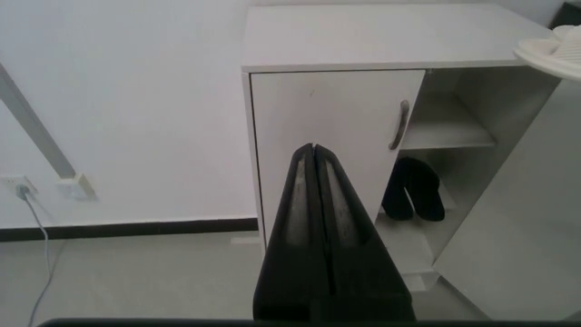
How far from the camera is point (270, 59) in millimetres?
364

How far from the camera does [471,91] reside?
0.64 m

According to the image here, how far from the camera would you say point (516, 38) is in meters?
0.43

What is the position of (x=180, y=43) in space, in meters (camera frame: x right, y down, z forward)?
(-0.219, -0.242, 0.590)

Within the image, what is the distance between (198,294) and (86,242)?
433mm

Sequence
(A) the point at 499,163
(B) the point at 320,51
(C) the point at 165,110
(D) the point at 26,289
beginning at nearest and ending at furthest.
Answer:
(B) the point at 320,51
(A) the point at 499,163
(C) the point at 165,110
(D) the point at 26,289

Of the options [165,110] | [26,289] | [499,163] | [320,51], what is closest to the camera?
[320,51]

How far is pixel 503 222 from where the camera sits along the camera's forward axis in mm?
579

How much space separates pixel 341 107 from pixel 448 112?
35.6 centimetres

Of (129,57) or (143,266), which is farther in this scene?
(143,266)

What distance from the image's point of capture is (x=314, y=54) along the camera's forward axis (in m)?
0.38

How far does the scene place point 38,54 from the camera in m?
0.59

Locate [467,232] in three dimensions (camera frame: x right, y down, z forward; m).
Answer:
(0.388, 0.145, 0.652)

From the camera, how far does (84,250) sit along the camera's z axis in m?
0.95

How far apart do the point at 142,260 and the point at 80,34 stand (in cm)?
66.1

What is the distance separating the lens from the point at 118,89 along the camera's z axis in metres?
0.65

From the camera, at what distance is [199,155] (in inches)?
30.80

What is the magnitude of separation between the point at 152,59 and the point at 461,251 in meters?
0.80

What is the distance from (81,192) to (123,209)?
0.408ft

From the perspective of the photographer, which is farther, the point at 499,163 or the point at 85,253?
the point at 85,253

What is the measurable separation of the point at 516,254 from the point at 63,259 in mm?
1214

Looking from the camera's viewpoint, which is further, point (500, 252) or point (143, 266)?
point (143, 266)

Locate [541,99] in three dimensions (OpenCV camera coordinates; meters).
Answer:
(0.392, -0.104, 0.467)
